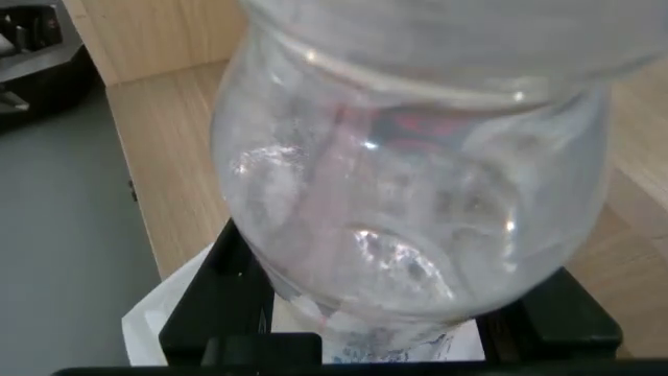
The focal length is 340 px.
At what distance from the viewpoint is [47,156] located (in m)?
1.159

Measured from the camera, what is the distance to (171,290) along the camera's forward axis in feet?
0.971

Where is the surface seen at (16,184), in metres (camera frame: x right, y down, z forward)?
(-1.037, -0.006, 1.090)

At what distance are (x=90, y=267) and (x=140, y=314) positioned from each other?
906 mm

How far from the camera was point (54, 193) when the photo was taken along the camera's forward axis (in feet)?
3.575

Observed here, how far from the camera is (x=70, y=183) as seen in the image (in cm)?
111.7

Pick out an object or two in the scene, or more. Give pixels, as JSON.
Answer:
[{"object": "bottle", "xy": [419, 198]}]

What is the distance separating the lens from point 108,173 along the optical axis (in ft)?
3.781

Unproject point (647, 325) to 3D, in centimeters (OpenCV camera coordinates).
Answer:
(33.6, 15.0, 36.3)

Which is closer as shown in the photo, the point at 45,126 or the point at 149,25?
the point at 149,25

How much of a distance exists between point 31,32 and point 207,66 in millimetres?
1108

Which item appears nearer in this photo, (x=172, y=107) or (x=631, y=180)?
(x=631, y=180)

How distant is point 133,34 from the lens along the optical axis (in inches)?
19.71

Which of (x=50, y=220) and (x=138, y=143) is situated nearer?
(x=138, y=143)

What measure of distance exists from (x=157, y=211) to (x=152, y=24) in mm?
283

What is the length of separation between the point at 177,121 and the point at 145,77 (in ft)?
0.371

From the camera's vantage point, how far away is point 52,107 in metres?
1.217

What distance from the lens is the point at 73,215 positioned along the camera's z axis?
1060 mm
